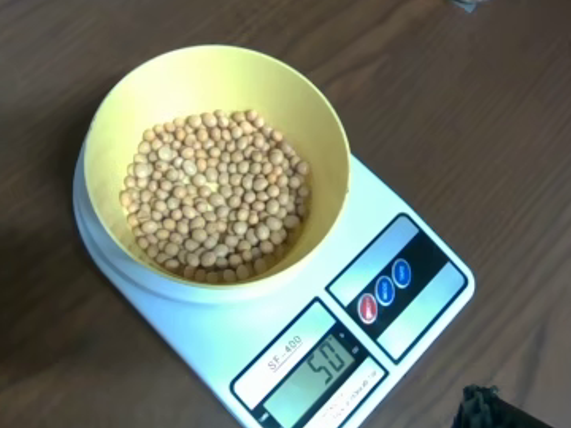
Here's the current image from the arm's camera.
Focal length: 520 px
How much further from the camera does the surface at (411, 230) appear to be than the bowl seen at (178, 86)?
4.4 cm.

How far are the scale seen at (211, 335) and the surface at (232, 64) from each other?
13.9 cm.

How far does the camera sit from the scale seen at (211, 335)?
26.2 cm.

